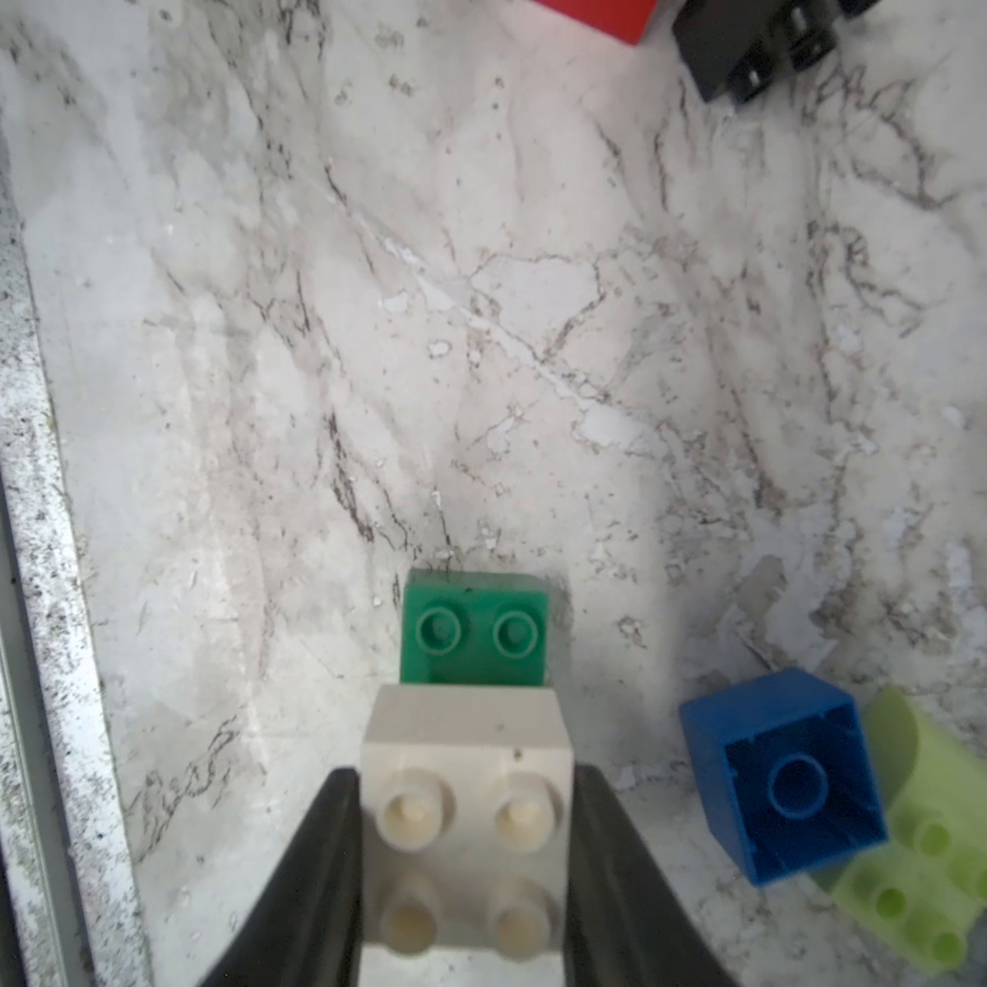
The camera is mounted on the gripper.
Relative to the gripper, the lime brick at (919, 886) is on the right.
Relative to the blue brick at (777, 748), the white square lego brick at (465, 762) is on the left in the image.
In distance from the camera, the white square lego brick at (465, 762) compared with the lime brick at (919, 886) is closer.
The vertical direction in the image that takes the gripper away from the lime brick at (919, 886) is up.
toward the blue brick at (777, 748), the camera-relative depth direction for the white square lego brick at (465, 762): farther
